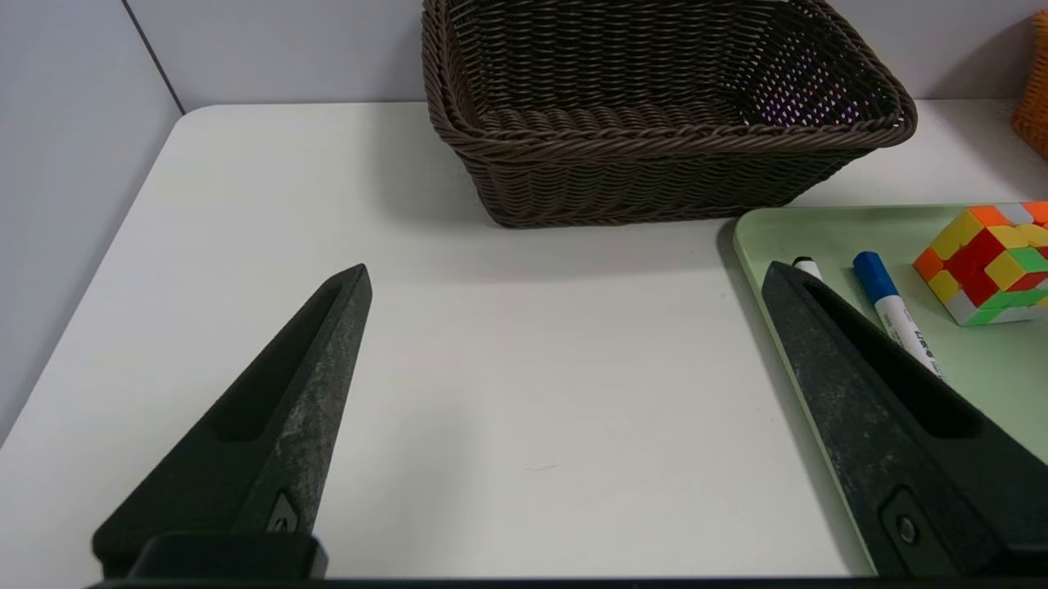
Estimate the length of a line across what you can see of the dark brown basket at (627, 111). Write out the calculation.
True size ≈ 28.7 cm
Edge pixels: (430, 113), (915, 113)
Size in pixels = 915 − 430 = 485 px
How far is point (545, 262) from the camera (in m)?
0.362
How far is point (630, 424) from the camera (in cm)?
29.2
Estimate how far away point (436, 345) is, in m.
0.319
